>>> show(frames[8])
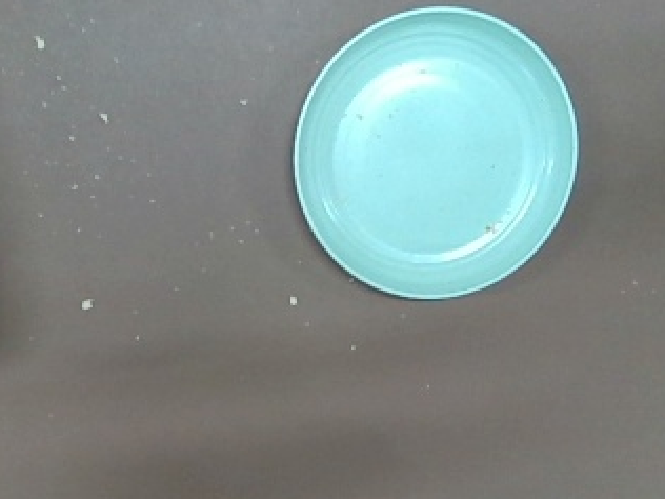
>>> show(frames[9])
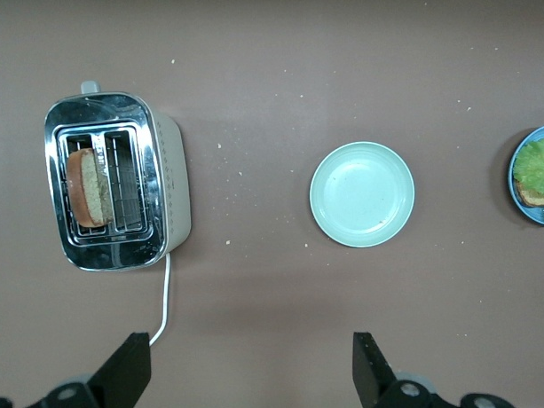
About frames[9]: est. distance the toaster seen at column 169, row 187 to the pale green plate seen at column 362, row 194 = 0.355m
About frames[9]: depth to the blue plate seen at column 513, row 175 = 0.650m
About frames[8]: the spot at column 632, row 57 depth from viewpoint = 0.611m
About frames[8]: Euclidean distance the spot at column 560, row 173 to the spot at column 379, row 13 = 0.168m
